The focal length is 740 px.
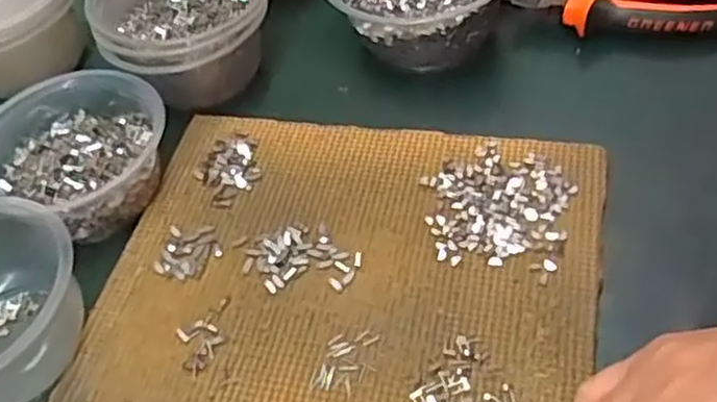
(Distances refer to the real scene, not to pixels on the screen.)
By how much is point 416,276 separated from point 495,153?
0.094 meters

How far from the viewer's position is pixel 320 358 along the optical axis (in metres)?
0.377

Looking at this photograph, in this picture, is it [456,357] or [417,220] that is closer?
[456,357]

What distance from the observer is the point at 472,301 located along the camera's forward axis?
38.4 centimetres

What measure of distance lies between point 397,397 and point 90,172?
0.729 ft

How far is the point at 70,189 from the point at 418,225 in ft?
0.664

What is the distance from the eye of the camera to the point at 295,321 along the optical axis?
39.4 centimetres

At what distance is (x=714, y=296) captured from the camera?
38.0cm

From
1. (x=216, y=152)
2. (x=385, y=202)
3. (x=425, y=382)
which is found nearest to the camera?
(x=425, y=382)

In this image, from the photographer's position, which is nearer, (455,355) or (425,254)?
(455,355)

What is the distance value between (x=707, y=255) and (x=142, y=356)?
30.2 cm

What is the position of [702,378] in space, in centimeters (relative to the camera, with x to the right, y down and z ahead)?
(12.1, 6.2, 25.8)

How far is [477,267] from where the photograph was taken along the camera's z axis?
395 mm

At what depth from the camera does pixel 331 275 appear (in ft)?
1.329

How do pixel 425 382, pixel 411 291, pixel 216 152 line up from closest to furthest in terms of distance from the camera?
pixel 425 382, pixel 411 291, pixel 216 152

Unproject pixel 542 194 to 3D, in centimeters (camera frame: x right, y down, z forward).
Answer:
(10.4, -0.4, 41.4)

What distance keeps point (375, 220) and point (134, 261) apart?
141 millimetres

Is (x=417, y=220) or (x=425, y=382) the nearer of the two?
(x=425, y=382)

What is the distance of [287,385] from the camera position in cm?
37.0

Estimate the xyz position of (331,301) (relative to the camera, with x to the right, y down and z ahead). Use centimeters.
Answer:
(-1.4, 5.3, 39.7)

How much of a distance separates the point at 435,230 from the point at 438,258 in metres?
0.018

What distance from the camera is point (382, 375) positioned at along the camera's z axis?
1.201 ft

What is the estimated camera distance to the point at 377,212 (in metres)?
0.431
